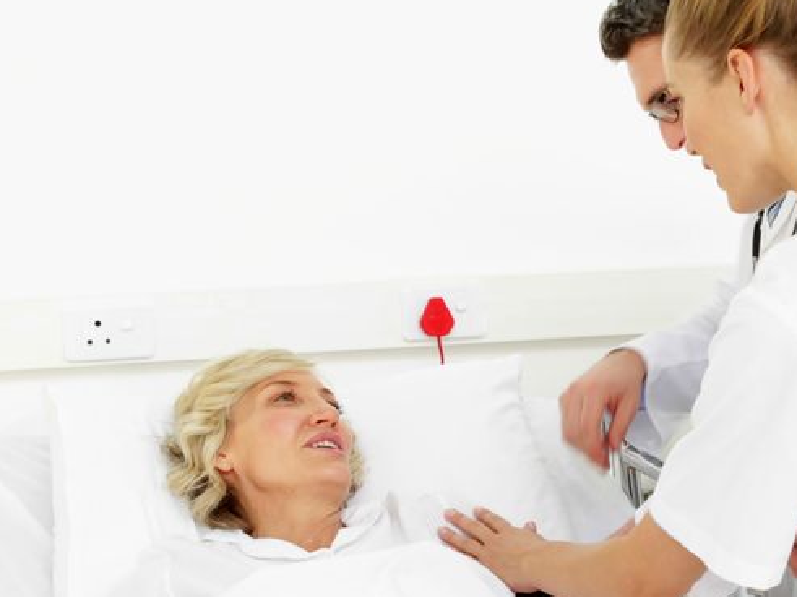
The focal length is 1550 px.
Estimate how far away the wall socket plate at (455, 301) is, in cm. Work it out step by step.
Endpoints: (399, 311), (486, 311)
True size ≈ 14.3 cm
Size in pixels = 486 - 399 = 87 px
Depth = focal length · true size / size in pixels = 1550 · 14.3 / 87 = 254.8 cm
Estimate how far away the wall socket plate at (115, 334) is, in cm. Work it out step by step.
Endpoints: (62, 335), (156, 331)
True size ≈ 14.7 cm
Size in pixels = √((156 - 62)² + (335 - 331)²) = 94 px
Depth = focal length · true size / size in pixels = 1550 · 14.7 / 94 = 242.4 cm
